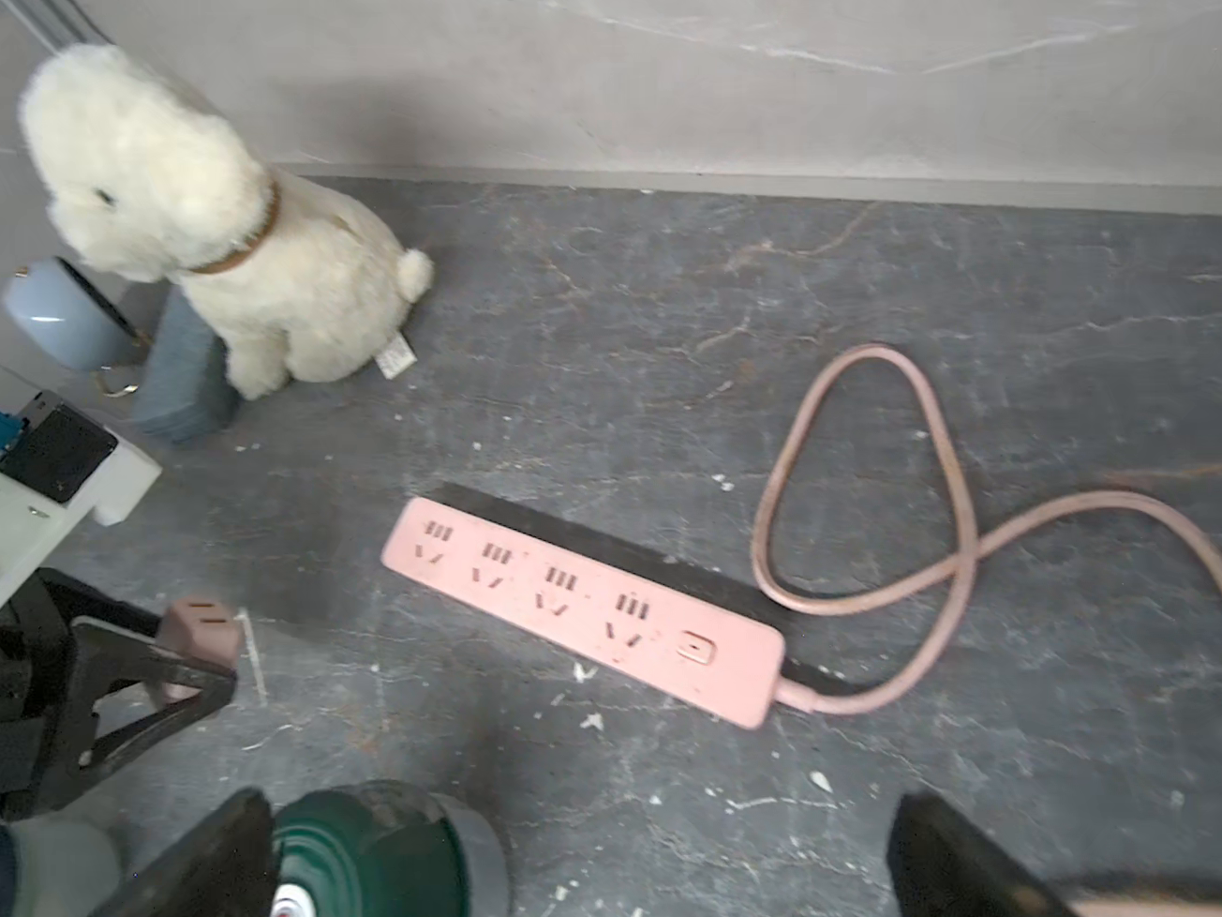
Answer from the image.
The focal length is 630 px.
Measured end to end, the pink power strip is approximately 0.227 m.
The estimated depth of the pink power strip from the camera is 0.296 m.
